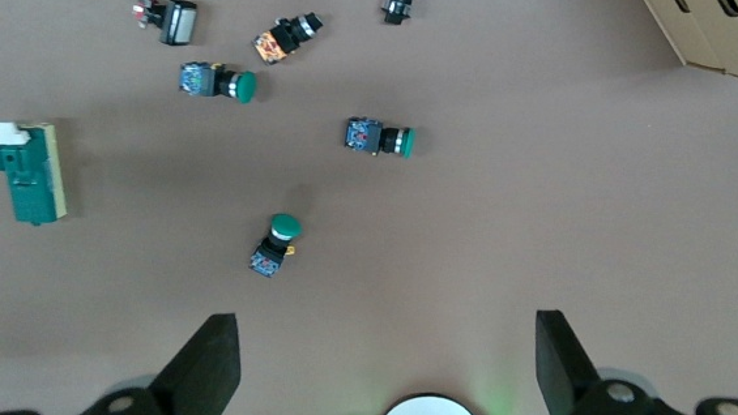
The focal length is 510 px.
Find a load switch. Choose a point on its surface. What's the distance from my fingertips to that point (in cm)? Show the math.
Where the fingertips would meet: pixel (387, 320), depth ≈ 16.4 cm
Load switch: pixel (34, 174), depth ≈ 59.5 cm
Ahead = object depth - fingertip depth = 59.5 - 16.4 = 43.1 cm
Right of the fingertips ≈ -44.9 cm
Down from the fingertips ≈ -1.5 cm
Straight-line distance = √(ahead² + right² + down²) = √(43.1² + (-44.9)² + (-1.5)²) = 62.3 cm
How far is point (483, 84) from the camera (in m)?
0.60
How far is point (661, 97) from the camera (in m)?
0.61
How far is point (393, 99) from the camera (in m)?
0.61
